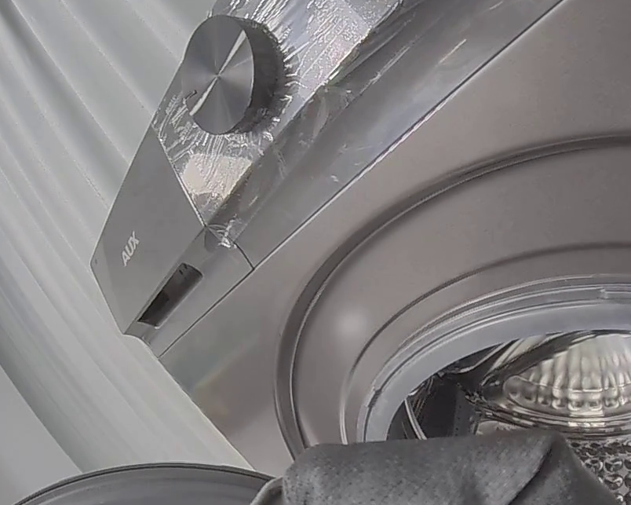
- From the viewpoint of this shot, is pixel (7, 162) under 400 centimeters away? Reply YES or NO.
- YES.
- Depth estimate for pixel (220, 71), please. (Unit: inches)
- 7.4 inches.
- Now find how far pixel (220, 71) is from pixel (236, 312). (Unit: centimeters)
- 16.4 centimeters.
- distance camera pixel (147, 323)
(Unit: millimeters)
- 367 millimeters.
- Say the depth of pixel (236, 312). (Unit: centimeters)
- 28.6 centimeters.
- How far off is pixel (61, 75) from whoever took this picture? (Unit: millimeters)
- 1069 millimeters.
